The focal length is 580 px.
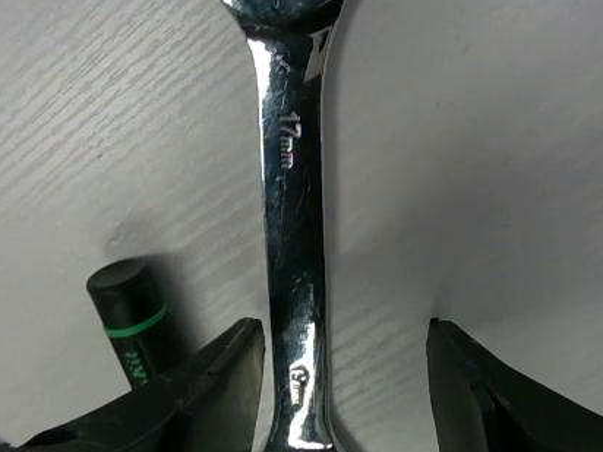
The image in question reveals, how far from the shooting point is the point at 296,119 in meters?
0.133

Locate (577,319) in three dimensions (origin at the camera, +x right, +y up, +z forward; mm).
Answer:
(70, -24, 139)

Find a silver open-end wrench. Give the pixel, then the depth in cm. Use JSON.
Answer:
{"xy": [291, 196], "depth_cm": 13.9}

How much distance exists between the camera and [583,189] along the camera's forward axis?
5.07 inches

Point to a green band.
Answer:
(132, 329)

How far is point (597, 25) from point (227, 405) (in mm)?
107

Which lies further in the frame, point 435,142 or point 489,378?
point 435,142

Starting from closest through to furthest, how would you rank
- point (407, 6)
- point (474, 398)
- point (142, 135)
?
1. point (474, 398)
2. point (407, 6)
3. point (142, 135)

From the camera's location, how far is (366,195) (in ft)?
0.454

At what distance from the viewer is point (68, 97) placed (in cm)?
14.4

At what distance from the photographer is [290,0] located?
0.406 ft

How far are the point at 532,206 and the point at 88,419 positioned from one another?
0.103 m

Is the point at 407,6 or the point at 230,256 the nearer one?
the point at 407,6

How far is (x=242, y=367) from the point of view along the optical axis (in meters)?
0.123

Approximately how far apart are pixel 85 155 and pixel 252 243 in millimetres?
47

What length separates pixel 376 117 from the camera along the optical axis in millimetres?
132

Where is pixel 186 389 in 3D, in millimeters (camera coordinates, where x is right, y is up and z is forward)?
(-19, -27, 97)

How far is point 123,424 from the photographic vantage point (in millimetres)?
82

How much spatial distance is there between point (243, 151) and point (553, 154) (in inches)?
2.84
